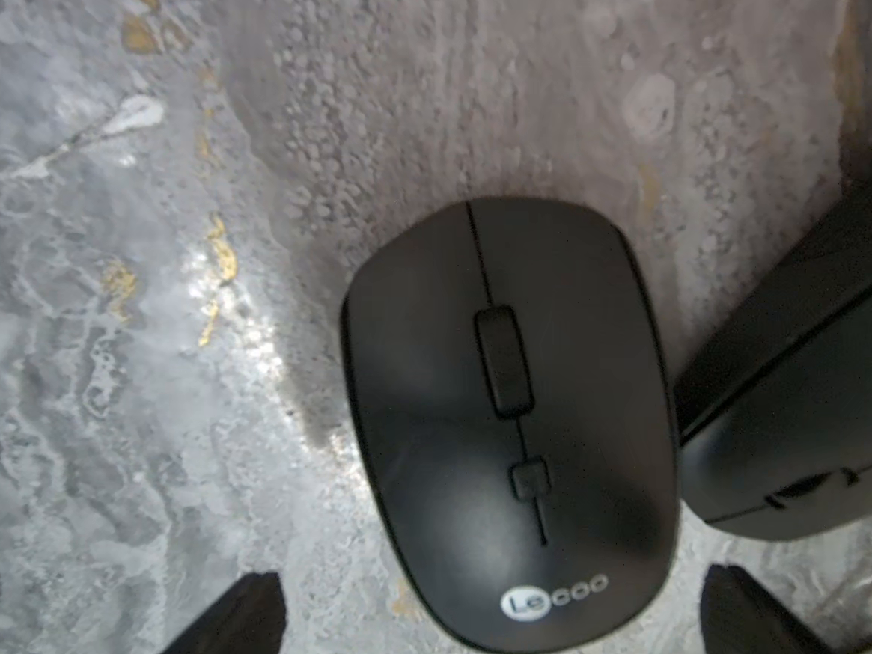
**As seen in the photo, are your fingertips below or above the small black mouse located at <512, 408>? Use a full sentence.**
In the photo, the fingertips are below the small black mouse located at <512, 408>.

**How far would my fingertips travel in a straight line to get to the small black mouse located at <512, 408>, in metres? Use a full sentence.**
The small black mouse located at <512, 408> is located 0.036 metres from the end effector's fingertips.

